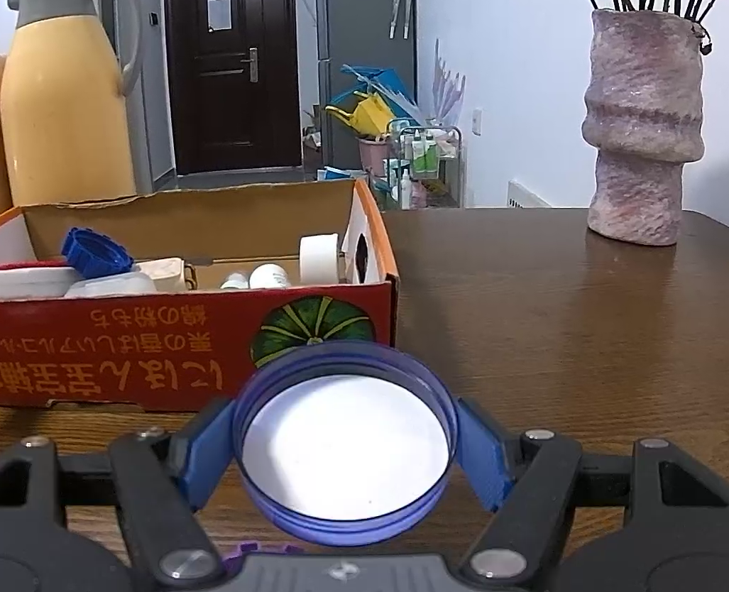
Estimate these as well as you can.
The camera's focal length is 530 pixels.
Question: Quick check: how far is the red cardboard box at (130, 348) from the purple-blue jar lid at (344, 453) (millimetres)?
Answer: ~154 mm

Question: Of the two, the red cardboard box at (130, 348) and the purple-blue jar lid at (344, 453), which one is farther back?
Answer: The red cardboard box.

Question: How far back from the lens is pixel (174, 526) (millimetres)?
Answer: Close to 64 mm.

